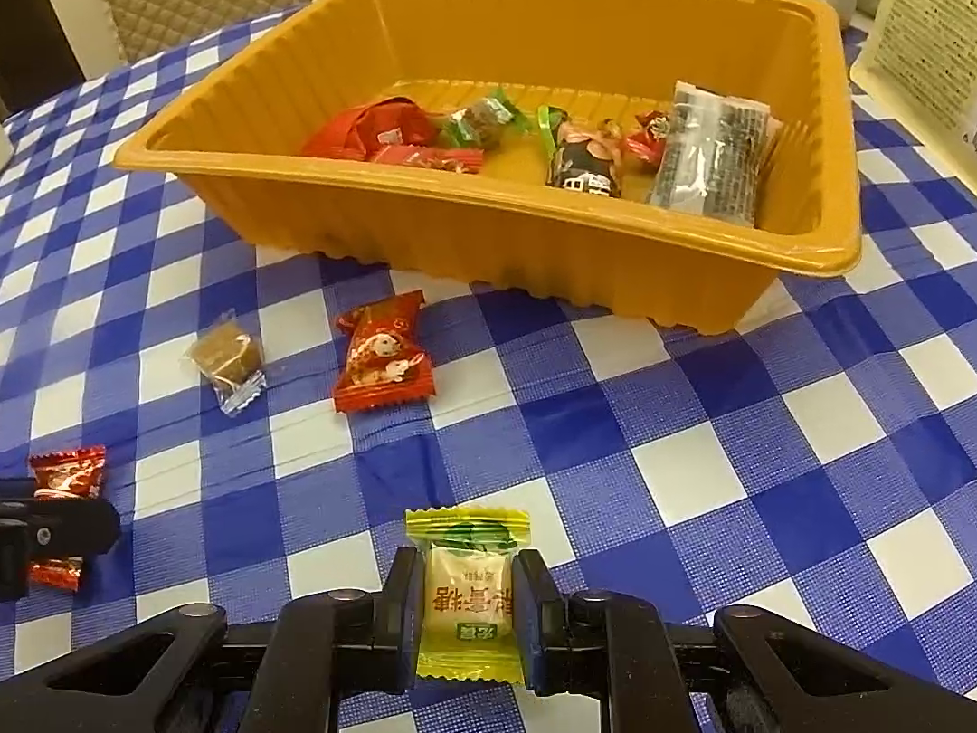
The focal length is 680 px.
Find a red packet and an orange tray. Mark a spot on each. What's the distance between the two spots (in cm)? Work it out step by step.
Red packet: at (385, 371), depth ≈ 22.2 cm
Orange tray: at (592, 44), depth ≈ 31.7 cm
Difference in the image plane ≈ 20.1 cm
Depth difference = 31.7 − 22.2 = 9.5 cm
Distance = √(difference in the image plane² + depth difference²) = √(20.1² + 9.5²) = 22.2 cm
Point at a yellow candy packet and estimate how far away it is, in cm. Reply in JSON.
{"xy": [466, 641], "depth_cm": 13.3}
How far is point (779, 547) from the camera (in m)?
0.176
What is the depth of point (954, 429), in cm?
18.6
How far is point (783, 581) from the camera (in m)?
0.170
